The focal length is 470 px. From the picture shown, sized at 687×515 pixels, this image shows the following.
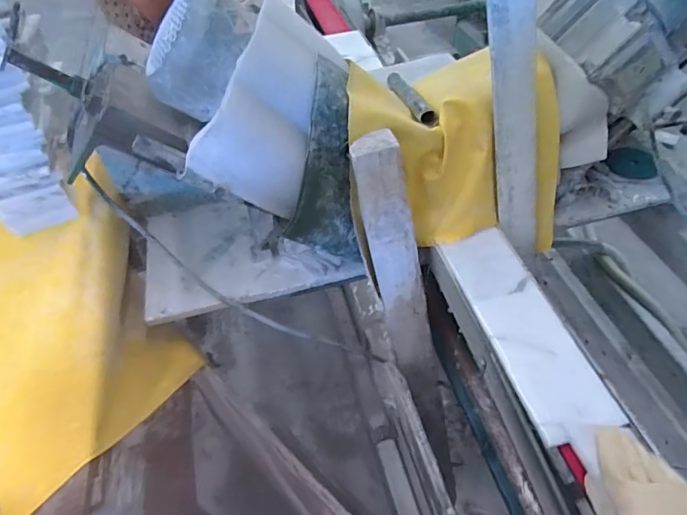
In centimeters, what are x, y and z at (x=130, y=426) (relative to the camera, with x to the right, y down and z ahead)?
(-27.8, 22.1, 61.8)

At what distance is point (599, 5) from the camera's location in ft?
2.13

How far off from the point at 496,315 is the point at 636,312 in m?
0.88

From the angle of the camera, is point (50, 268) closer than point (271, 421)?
Yes

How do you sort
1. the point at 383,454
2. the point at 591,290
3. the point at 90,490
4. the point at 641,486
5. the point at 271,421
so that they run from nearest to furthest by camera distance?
the point at 641,486
the point at 90,490
the point at 383,454
the point at 271,421
the point at 591,290

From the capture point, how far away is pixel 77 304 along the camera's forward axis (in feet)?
2.29

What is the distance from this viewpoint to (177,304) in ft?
2.56

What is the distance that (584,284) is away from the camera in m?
1.46

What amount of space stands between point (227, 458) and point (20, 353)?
0.80 metres

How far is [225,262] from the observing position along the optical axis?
0.83m

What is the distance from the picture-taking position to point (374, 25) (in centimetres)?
162.6

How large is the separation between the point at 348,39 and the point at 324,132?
69.4 cm

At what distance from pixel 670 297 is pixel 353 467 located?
1.17 metres

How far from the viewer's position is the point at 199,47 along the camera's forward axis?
1.784ft

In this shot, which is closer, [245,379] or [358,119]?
[358,119]

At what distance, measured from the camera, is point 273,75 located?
577mm

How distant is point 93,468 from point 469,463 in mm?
955

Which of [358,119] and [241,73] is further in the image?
[358,119]

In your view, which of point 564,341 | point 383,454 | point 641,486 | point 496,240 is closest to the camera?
point 641,486

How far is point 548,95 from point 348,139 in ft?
0.93

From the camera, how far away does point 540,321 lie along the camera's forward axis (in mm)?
634

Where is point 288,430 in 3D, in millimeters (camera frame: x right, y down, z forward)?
(-140, 443, 1211)

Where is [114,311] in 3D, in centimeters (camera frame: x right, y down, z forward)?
(-34.3, 8.0, 70.6)
